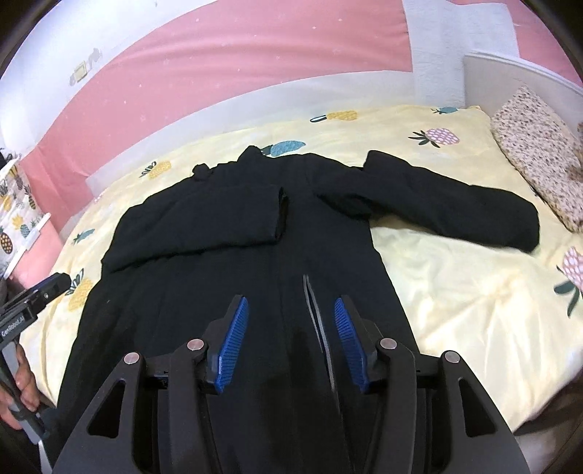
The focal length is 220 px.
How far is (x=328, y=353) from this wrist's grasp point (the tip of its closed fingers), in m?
0.08

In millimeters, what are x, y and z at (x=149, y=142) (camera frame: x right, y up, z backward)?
(-622, 459, -775)

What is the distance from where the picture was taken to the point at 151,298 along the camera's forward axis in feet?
0.86

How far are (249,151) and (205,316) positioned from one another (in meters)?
0.42

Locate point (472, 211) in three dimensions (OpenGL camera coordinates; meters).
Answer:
(0.276, 0.053, -0.254)

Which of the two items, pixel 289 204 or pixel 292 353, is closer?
pixel 292 353

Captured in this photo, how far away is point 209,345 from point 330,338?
13.9 cm

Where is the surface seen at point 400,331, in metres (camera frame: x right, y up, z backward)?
(0.101, -0.078, -0.177)

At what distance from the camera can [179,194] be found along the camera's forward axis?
467 millimetres

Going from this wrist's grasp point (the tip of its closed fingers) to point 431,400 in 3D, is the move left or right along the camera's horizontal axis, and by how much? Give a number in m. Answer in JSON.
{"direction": "right", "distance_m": 0.049}

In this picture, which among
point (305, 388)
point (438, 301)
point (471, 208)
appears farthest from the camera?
point (471, 208)

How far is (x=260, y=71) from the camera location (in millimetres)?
642

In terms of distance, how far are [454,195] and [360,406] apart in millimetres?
324

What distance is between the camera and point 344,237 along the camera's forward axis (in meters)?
0.28

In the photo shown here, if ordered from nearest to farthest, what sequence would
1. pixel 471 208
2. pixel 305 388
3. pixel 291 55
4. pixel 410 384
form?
pixel 410 384 → pixel 305 388 → pixel 471 208 → pixel 291 55

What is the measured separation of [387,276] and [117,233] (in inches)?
20.77

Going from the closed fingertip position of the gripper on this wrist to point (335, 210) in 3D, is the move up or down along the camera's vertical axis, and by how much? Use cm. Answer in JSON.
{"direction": "up", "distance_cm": 9.0}

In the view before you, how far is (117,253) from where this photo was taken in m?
0.36

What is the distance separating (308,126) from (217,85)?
393 mm

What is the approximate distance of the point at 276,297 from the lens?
22.6cm

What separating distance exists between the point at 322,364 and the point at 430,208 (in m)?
0.24

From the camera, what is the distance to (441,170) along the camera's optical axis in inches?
16.23

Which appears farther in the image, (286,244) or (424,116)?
(424,116)

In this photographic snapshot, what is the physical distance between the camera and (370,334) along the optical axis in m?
0.08

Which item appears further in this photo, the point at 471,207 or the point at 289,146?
the point at 289,146

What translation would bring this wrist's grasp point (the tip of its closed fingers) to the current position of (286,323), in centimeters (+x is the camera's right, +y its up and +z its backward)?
(-0.4, -3.5, -7.2)

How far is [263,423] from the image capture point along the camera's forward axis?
129mm
